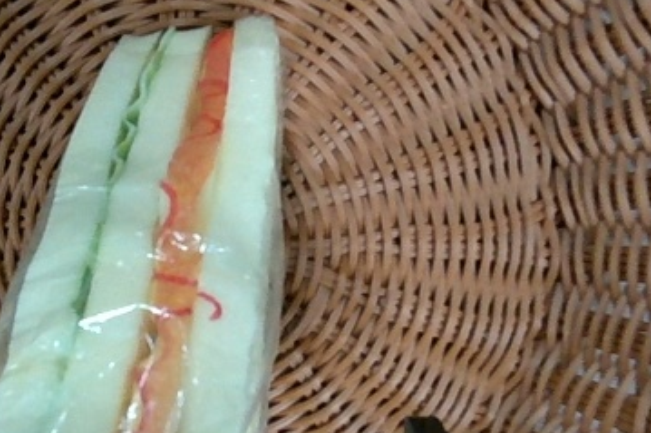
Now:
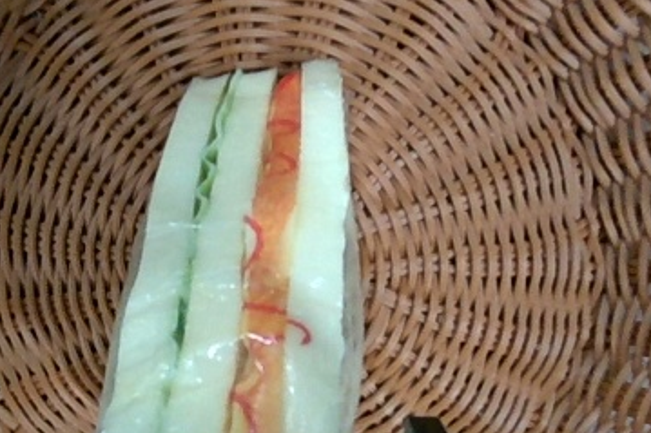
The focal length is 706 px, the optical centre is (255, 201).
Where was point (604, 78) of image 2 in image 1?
[565, 49]
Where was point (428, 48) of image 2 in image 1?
[379, 11]
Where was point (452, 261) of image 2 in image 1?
[397, 241]
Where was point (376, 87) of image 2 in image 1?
[321, 51]
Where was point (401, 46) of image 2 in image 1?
[350, 8]
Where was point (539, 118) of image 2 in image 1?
[496, 91]
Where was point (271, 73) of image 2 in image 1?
[204, 31]
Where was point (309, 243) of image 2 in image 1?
[226, 212]
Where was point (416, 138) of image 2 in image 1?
[362, 108]
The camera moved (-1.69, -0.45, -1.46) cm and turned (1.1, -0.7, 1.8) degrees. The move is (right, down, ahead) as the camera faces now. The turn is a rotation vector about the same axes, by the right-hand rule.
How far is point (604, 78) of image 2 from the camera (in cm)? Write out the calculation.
Same point in image 1: (565, 49)
Lens distortion: small
Corrected for the turn = (565, 49) rotated by (-1.1, 0.7, -1.8) degrees = (569, 53)
Disparity in x = 569 - 604 = -35 px
Pixels from centre = 569 - 255 = 314 px
Depth = (focal length * move right - pixels from centre * move ahead) / disparity = (706 * (-1.69) - 314 * (-1.46)) / (-35) = (-1193.14 - (-458.44)) / (-35) = -734.7 / (-35) = 21.0 cm
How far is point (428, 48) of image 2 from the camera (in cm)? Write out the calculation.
Same point in image 1: (379, 11)
Lens distortion: small
Corrected for the turn = (379, 11) rotated by (-1.1, 0.7, -1.8) degrees = (381, 21)
Disparity in x = 381 - 428 = -47 px
Pixels from centre = 381 - 255 = 126 px
Depth = (focal length * move right - pixels from centre * move ahead) / disparity = (706 * (-1.69) - 126 * (-1.46)) / (-47) = (-1193.14 - (-183.96)) / (-47) = -1009.18 / (-47) = 21.5 cm
